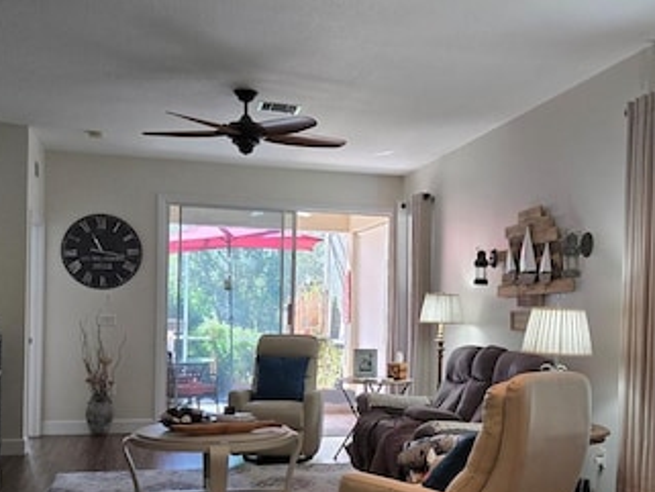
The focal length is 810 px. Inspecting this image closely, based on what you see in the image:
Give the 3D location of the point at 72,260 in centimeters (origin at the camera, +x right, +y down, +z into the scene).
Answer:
(-240, 16, 813)

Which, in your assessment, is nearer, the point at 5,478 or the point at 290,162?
the point at 5,478

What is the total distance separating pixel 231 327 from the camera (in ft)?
27.9

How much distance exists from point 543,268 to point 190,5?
269 cm

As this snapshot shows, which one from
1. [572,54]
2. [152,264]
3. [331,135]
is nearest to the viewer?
[572,54]

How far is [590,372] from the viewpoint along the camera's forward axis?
4.74 metres

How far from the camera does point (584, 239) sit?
4.86m

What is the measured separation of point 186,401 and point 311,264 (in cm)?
194

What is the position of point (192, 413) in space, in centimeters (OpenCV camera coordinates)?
(-81, 103, 503)

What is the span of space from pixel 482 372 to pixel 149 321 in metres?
3.89

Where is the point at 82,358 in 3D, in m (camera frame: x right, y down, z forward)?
(-2.32, 1.10, 8.07)

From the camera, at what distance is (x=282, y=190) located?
8.57m

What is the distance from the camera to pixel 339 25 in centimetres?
432

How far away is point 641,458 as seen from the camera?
153 inches

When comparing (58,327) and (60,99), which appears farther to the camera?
(58,327)

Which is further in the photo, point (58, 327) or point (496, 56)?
point (58, 327)

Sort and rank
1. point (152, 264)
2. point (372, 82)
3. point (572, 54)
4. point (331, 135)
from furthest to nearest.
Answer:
point (152, 264)
point (331, 135)
point (372, 82)
point (572, 54)

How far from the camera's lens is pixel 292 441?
5.01 meters

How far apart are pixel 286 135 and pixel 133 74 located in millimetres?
1002

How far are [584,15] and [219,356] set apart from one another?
5565mm

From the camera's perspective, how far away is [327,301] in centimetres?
906

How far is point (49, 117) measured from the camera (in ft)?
22.1

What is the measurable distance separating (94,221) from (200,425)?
3884 mm
